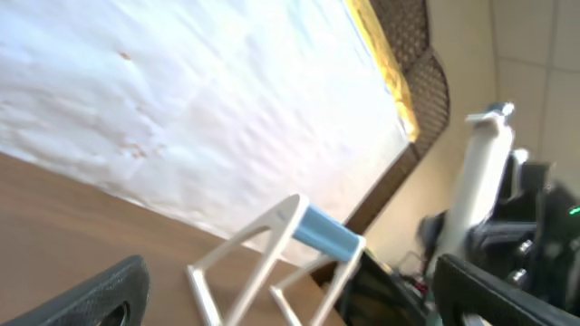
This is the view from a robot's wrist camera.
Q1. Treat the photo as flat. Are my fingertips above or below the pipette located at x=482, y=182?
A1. below

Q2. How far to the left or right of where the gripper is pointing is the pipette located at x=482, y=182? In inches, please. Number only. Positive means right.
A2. 6

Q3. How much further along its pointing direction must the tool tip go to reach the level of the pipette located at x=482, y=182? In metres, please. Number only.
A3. 0.15

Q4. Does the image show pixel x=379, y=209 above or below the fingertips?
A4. above

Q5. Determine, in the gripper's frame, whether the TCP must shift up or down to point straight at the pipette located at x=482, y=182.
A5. down

